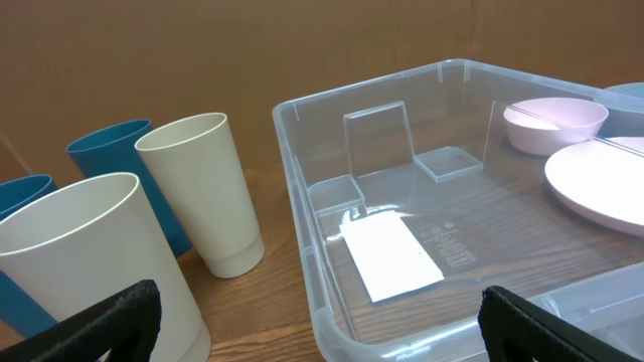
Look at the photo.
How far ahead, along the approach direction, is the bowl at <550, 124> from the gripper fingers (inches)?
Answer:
Ignoring sideways offset, the bowl at <550, 124> is ahead of the fingertips along the gripper's pointing direction by 9.2 inches.
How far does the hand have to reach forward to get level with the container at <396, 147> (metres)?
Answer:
Along the tool axis, the container at <396, 147> sits beyond the tool tip by 0.373 metres.
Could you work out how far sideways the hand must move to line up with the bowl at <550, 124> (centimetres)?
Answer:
Seen from the wrist camera, the bowl at <550, 124> is offset from the fingertips by 21.8 centimetres to the right.
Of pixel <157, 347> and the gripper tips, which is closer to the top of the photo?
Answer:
The gripper tips are nearer the top of the photo than pixel <157, 347>.
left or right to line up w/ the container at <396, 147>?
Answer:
To center on the container at <396, 147>, the arm must translate right.
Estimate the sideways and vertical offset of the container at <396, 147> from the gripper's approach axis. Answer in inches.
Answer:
In the gripper's own frame, pointing the fingers straight at the container at <396, 147> calls for a shift of 4.1 inches to the right and 3.5 inches down.
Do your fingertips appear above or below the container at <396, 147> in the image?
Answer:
The fingertips appear below the container at <396, 147> in the image.
